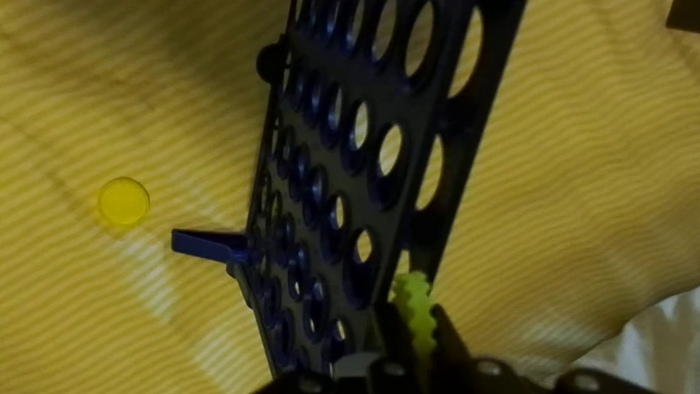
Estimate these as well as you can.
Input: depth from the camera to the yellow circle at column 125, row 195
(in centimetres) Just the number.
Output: 38.6
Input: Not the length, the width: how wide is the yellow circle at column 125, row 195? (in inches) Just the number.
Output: 1.2
